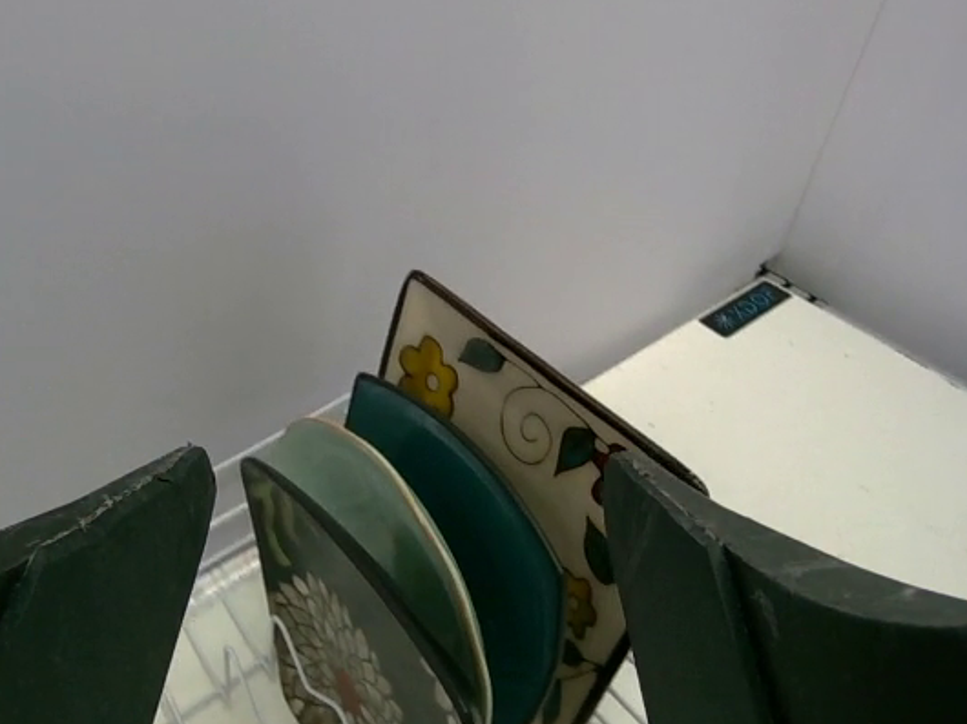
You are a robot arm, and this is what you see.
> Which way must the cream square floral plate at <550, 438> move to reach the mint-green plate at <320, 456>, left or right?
left
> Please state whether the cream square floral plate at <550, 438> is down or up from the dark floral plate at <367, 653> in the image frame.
up
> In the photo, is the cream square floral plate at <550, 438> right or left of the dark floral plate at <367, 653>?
right
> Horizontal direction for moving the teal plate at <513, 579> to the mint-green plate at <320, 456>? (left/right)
left
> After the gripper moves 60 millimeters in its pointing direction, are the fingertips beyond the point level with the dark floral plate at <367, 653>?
yep
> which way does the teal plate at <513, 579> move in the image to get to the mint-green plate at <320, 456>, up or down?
up
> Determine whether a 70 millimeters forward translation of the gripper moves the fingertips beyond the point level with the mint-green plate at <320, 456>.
nope
